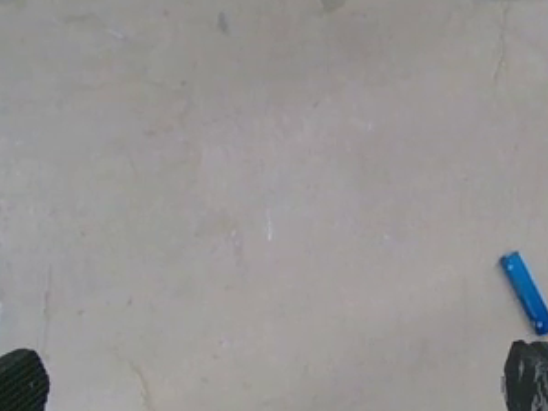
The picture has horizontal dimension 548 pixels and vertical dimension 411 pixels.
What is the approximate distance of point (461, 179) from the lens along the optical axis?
39.5 centimetres

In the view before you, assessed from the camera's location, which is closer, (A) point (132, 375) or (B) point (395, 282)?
(A) point (132, 375)

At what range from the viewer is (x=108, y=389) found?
35.3 centimetres

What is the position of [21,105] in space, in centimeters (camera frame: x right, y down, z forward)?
(-12.0, -4.8, 38.3)

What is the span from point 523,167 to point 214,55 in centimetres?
16.8

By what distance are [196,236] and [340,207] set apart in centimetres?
7.1

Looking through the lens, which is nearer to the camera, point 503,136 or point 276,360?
point 276,360

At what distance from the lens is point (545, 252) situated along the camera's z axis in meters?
0.39

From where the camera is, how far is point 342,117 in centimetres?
39.8

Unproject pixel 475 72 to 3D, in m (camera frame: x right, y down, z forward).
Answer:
(0.107, -0.071, 0.412)

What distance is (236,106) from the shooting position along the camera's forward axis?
393mm

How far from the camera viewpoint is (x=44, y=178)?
1.230 ft

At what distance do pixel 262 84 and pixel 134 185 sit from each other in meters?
0.08

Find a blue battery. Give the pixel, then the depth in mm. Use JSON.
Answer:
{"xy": [526, 295], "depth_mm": 375}

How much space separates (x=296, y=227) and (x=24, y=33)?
0.16m

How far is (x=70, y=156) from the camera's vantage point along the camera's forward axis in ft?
1.24

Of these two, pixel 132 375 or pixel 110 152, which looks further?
pixel 110 152

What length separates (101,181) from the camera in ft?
1.24
